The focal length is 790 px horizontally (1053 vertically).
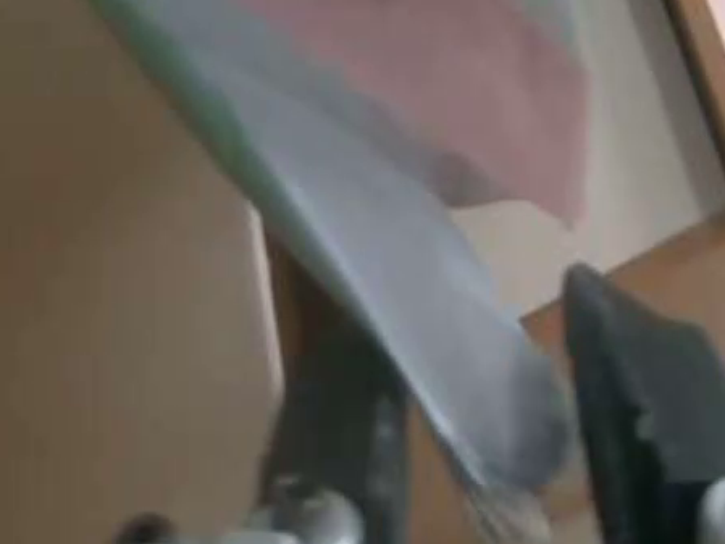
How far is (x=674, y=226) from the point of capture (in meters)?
0.40

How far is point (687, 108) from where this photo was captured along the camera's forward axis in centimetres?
40.7

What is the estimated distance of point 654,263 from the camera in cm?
39.6

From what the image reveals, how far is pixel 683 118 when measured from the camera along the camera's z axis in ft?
1.33

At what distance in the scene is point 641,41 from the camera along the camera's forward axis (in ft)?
1.41

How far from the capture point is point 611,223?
1.348 feet

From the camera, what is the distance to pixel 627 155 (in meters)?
0.42
